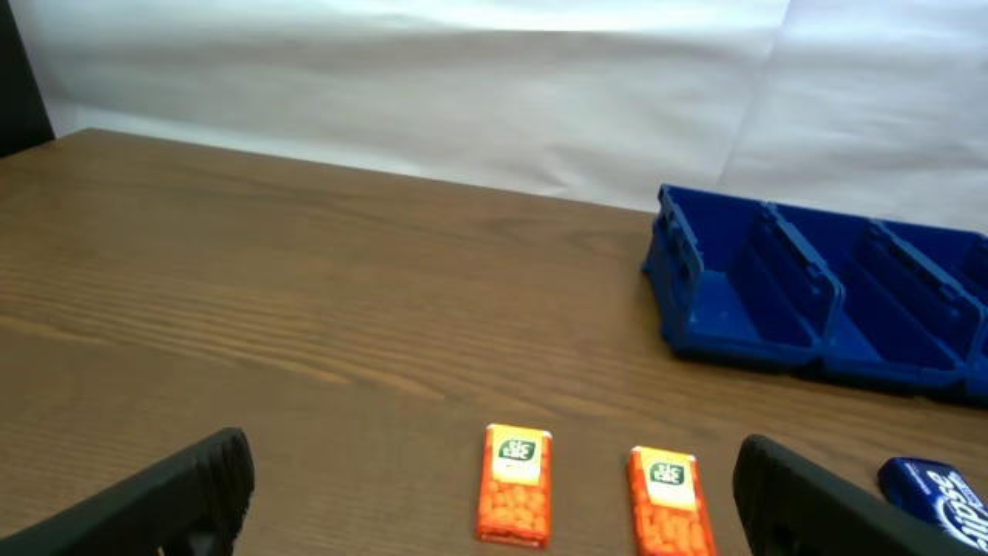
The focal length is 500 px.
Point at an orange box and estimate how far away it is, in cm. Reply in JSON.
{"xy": [516, 484], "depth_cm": 26.2}
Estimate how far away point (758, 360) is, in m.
0.364
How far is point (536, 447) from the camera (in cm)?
28.1
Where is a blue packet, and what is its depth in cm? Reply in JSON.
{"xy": [923, 487], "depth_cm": 27.6}
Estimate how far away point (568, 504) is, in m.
0.269
